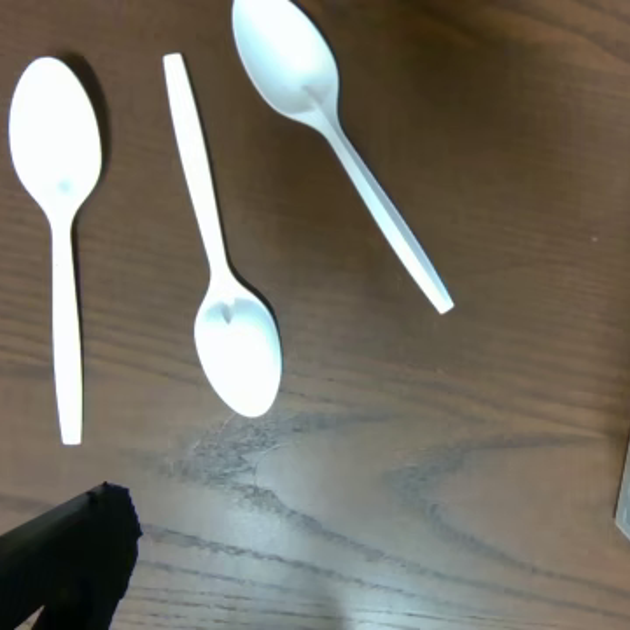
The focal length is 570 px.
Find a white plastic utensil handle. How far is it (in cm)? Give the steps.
Location: (67, 317)
Endpoints: (65, 221), (68, 443)
Apparent size = sqrt((68 - 65)^2 + (443 - 221)^2) = 222 px
Real size: about 10.1 cm
Depth = focal length * real size / apparent size = 570 * 10.1 / 222 = 25.9 cm
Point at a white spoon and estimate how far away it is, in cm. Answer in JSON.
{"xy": [280, 44], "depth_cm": 25.5}
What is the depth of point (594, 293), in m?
0.28
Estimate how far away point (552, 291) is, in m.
0.28
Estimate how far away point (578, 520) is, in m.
0.29
